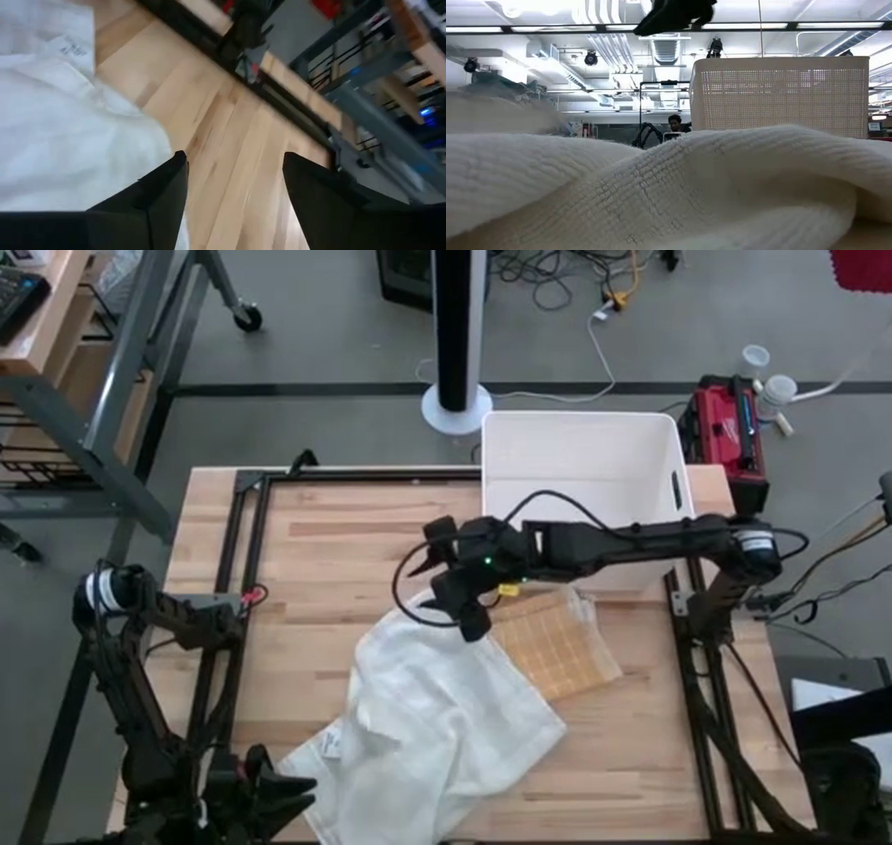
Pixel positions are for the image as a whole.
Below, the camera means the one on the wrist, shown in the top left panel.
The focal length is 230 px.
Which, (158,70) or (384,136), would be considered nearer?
(158,70)

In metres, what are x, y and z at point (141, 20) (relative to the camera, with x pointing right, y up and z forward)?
(-0.157, 0.205, 0.438)

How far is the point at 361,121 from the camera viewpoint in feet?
3.350

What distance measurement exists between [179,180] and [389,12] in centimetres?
126.3

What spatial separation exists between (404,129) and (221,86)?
103.2 cm

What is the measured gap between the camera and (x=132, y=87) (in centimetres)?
36.5

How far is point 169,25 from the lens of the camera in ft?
1.520

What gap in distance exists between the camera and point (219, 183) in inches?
14.54

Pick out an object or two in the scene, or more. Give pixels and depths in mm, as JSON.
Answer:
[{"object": "towel", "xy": [62, 139], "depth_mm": 281}]

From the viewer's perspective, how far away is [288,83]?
0.598 meters

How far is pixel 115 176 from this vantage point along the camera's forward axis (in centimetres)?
29.5

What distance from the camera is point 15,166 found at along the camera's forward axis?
0.246 metres

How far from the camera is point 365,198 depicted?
0.063 m

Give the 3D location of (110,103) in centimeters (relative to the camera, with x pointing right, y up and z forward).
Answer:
(-16.6, 3.1, 33.3)

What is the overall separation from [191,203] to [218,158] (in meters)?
0.090

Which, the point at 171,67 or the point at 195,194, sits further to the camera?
the point at 171,67

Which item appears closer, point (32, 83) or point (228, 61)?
point (32, 83)

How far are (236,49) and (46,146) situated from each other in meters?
0.357
